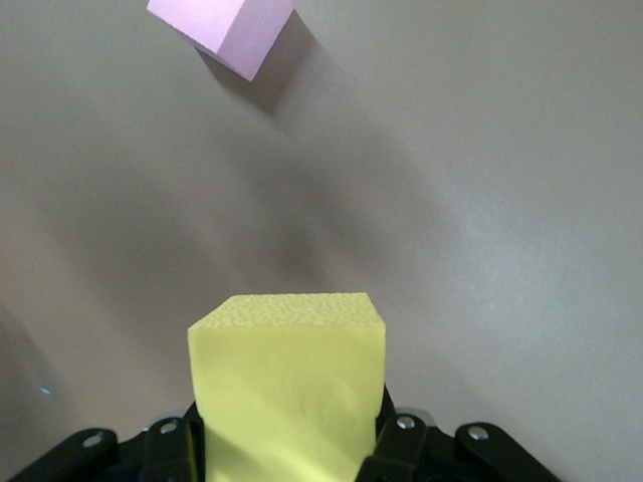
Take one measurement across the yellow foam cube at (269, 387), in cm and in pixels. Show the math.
Physical size ≈ 5.6 cm
Edge pixels: (194, 387), (383, 387)
Size in the image = 383 - 194 = 189 px
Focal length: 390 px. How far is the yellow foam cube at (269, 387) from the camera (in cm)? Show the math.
Distance = focal length × physical size / size in the image = 390 × 5.6 / 189 = 11.6 cm
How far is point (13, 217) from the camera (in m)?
0.359
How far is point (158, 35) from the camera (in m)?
0.314
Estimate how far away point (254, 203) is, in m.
0.309
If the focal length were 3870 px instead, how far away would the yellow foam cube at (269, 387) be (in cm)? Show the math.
Distance = focal length × physical size / size in the image = 3870 × 5.6 / 189 = 114.7 cm
